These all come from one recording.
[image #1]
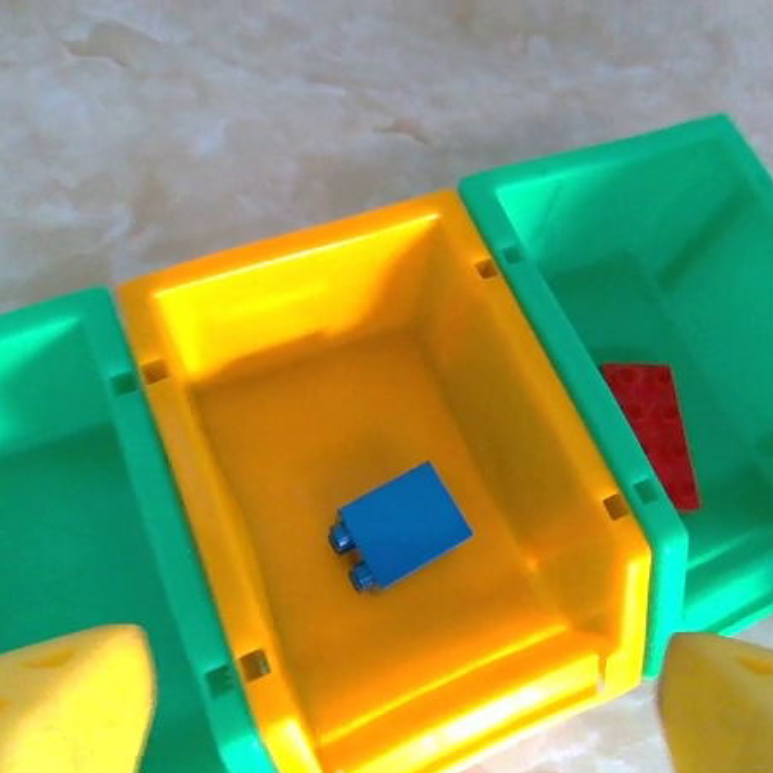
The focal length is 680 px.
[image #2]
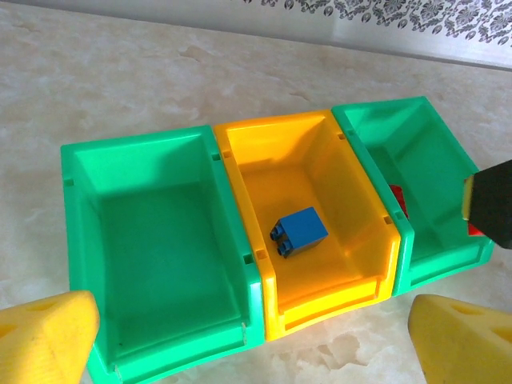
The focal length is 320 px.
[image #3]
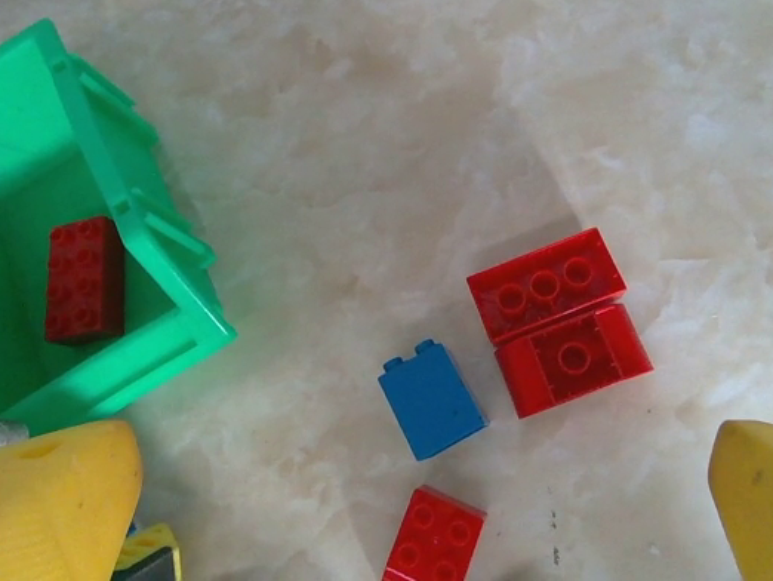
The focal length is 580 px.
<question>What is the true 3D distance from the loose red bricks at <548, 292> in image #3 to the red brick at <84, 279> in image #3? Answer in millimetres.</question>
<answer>about 235 millimetres</answer>
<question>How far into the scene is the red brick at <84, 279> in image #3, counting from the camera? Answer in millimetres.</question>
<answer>about 300 millimetres</answer>
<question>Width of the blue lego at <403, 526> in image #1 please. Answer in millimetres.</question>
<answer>about 38 millimetres</answer>
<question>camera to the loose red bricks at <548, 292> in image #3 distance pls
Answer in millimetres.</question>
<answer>about 262 millimetres</answer>
